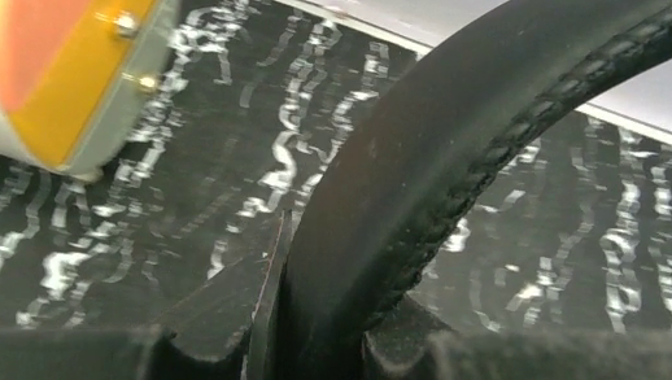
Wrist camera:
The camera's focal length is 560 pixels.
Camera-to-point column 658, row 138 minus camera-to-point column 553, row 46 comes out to 52.0 cm.
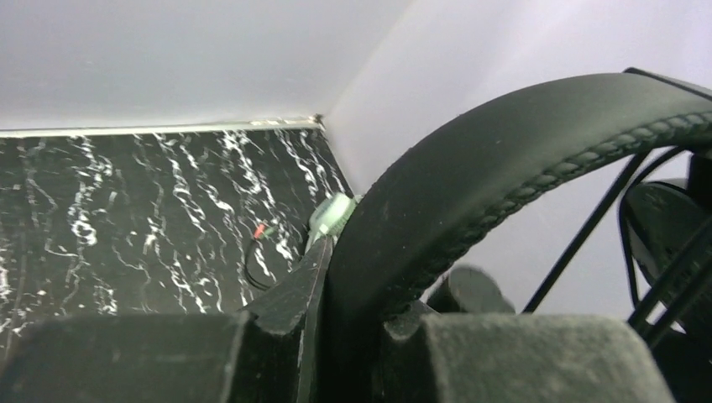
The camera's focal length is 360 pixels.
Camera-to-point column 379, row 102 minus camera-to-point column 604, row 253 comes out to 28.1 cm.
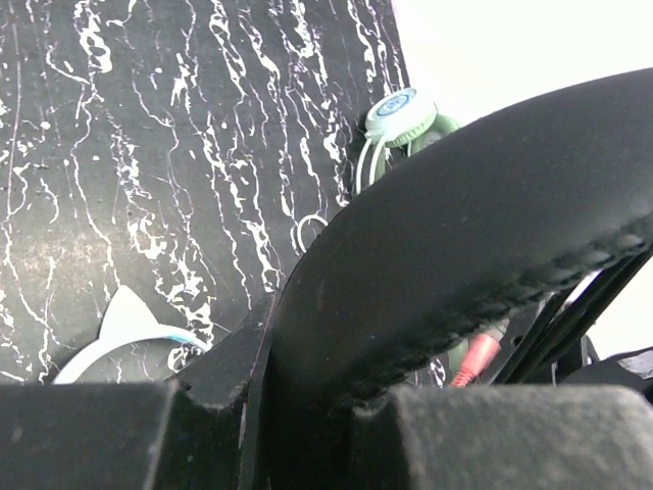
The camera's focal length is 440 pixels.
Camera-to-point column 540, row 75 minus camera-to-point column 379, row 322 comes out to 61.4 cm.
